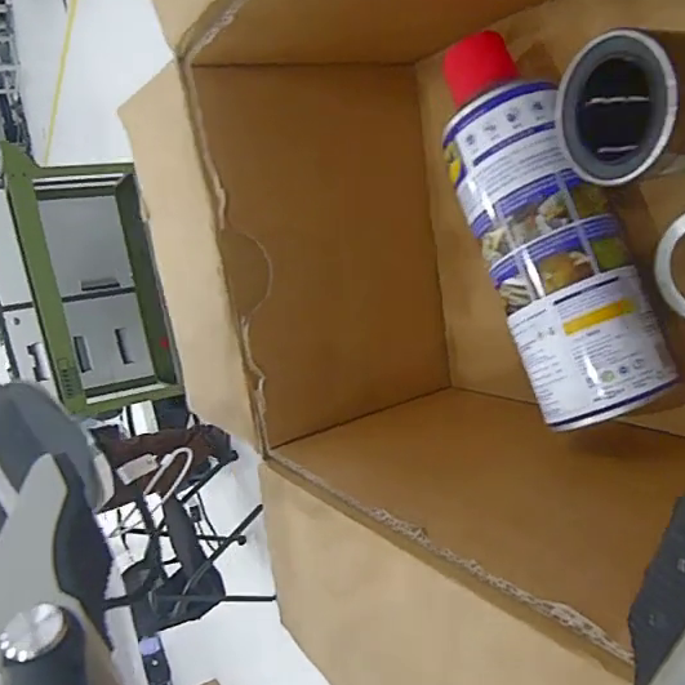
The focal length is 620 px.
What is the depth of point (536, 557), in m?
0.237
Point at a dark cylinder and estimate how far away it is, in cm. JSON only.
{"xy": [615, 107], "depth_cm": 21.9}
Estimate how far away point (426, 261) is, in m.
0.420
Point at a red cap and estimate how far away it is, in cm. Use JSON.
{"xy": [481, 67], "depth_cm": 27.1}
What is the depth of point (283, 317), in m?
0.373
